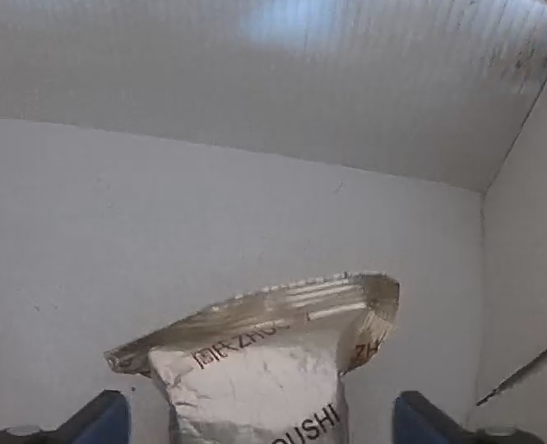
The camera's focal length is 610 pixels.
**Question:** Say the depth of the silver foil snack packet seen at <261, 390>. Answer in mm.
**Answer:** around 170 millimetres

**Question:** Would the spot at pixel <532, 219> be farther from the viewpoint than the spot at pixel <34, 211>?
**Answer:** no

**Question:** Compute the depth of the box wall seen at <211, 45> in camera coordinates. Answer in mm.
**Answer:** around 225 millimetres

